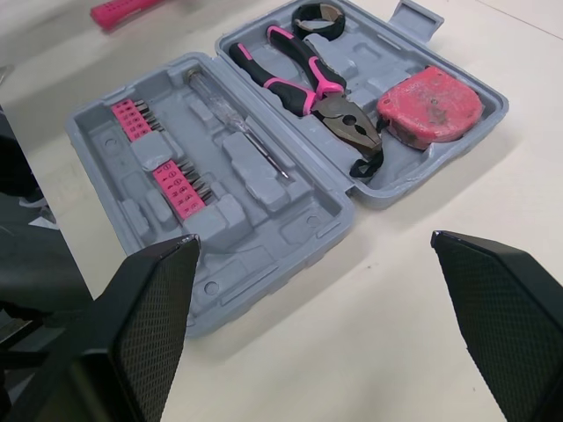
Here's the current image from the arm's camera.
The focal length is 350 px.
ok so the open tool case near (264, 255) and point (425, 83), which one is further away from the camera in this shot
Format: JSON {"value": "point (425, 83)"}
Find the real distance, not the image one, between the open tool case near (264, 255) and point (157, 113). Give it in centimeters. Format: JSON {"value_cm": 14.9}
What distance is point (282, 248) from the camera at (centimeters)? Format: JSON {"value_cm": 20.2}
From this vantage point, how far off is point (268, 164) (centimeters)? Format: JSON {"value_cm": 22.3}
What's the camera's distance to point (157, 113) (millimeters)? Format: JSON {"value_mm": 264}
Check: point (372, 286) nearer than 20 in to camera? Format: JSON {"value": true}
